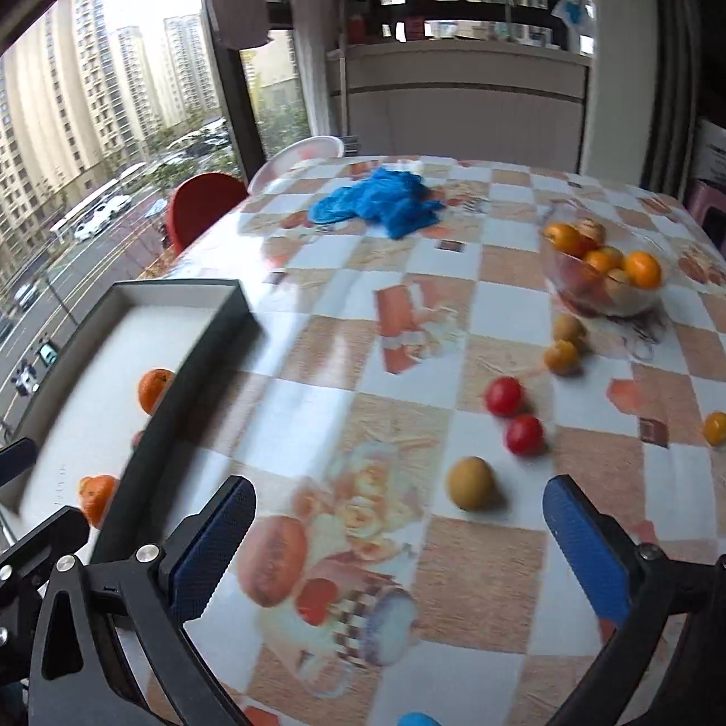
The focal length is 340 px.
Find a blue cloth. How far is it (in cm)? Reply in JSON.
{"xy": [385, 199], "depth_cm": 34.4}
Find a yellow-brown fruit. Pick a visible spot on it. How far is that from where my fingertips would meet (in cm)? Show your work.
Where the fingertips would meet: pixel (401, 475), depth: about 12.9 cm
Yellow-brown fruit: pixel (471, 483), depth: about 15.5 cm
Ahead = object depth - fingertip depth = 15.5 - 12.9 = 2.6 cm
Right of the fingertips: about 3.3 cm
Down from the fingertips: about 1.2 cm
Distance = sqrt(ahead^2 + right^2 + down^2) = sqrt(2.6^2 + 3.3^2 + 1.2^2) = 4.4 cm
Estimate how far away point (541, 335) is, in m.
0.24
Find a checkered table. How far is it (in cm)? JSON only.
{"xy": [407, 347], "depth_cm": 24.1}
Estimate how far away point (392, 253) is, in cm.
32.0
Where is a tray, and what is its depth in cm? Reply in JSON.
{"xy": [195, 358], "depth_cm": 21.7}
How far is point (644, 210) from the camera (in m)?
0.38
